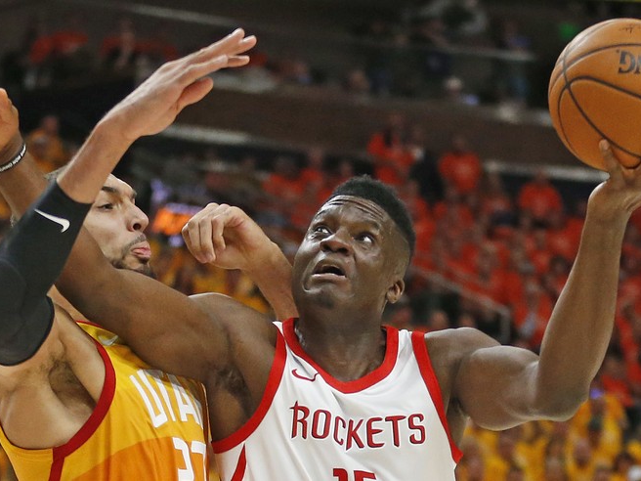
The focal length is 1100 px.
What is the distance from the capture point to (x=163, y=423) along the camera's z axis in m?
3.13

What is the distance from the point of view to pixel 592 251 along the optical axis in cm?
305

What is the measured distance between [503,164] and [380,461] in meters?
13.9

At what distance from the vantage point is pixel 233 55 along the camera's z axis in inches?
110

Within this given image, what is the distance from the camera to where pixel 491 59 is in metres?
16.1

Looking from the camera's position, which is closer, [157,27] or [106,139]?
[106,139]

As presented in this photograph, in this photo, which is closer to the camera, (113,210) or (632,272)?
(113,210)

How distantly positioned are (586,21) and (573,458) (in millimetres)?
10574

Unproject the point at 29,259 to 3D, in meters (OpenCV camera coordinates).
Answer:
(-0.70, 0.05, 2.64)

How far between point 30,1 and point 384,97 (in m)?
5.16

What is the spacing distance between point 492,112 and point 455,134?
63 centimetres

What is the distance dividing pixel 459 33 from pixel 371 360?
14.6 meters

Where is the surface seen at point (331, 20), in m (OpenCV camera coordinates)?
(0.18, -3.60, 17.97)

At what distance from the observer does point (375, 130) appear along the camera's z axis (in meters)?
15.8

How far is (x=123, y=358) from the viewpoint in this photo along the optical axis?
323 cm

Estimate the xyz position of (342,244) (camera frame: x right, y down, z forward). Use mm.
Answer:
(71, 14, 3548)

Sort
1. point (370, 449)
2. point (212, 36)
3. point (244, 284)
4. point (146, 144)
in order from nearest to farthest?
1. point (370, 449)
2. point (244, 284)
3. point (146, 144)
4. point (212, 36)

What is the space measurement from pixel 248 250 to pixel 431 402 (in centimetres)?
88

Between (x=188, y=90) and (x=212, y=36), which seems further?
(x=212, y=36)

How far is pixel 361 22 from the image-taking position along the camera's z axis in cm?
1793

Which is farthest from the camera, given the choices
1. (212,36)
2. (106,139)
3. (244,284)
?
(212,36)

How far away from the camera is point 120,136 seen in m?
2.69

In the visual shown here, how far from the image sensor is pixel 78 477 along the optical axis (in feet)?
9.86
